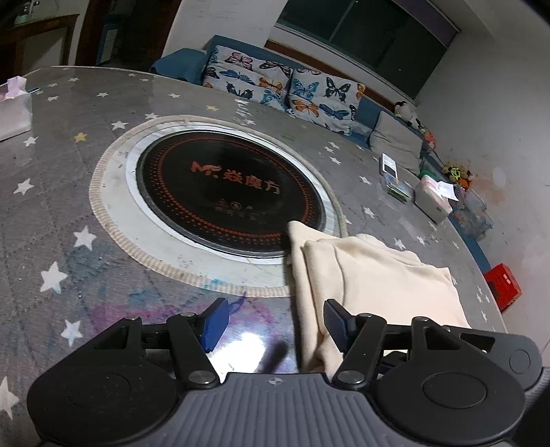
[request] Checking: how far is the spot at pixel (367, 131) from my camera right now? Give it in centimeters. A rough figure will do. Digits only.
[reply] 207
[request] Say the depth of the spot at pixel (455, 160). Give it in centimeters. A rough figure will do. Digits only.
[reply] 206
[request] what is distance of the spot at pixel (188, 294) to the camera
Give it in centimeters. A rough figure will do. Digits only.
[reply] 17
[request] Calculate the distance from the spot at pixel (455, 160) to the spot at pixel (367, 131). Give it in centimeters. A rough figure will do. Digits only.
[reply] 103
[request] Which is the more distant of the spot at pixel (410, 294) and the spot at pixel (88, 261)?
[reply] spot at pixel (410, 294)
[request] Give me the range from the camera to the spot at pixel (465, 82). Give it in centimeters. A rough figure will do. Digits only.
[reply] 185
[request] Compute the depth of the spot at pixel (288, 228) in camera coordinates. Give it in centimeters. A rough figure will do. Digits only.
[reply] 25
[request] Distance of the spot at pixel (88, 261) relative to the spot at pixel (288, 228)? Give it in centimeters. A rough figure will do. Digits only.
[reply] 18
